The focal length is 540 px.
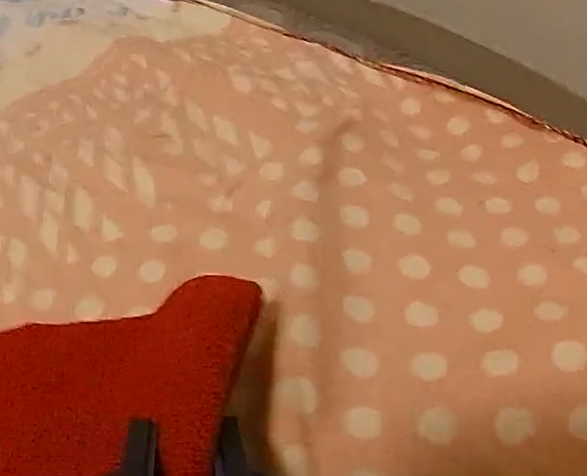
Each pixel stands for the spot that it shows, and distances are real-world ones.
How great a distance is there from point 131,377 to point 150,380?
0.034 feet

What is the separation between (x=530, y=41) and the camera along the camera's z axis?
0.966 metres

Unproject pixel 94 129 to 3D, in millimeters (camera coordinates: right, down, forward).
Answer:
(-95, -55, 249)

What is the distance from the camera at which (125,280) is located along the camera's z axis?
7.24 inches

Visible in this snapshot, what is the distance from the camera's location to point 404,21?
1.205 metres

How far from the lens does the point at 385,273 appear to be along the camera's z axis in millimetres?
162

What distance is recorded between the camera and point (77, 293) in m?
0.182

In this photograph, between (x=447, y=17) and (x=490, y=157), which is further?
(x=447, y=17)

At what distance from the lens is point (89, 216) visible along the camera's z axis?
208mm

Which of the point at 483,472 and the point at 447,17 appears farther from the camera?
the point at 447,17

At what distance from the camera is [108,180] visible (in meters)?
0.222

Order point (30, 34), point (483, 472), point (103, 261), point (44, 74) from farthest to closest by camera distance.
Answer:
point (30, 34), point (44, 74), point (103, 261), point (483, 472)

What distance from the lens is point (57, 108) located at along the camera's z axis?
0.878 feet

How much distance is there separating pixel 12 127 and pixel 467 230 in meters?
0.230

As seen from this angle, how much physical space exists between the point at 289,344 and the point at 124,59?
220 millimetres

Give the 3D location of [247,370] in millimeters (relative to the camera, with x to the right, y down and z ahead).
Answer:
(-12, 36, 146)

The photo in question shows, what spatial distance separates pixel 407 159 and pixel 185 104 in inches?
4.42

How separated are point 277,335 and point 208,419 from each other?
43 millimetres

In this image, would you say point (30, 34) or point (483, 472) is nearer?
point (483, 472)

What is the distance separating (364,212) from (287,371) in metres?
0.064

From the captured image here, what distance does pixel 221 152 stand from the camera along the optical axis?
0.224m

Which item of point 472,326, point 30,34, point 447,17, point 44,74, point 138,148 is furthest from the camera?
point 447,17

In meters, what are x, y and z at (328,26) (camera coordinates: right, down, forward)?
(0.113, -0.563, 1.382)
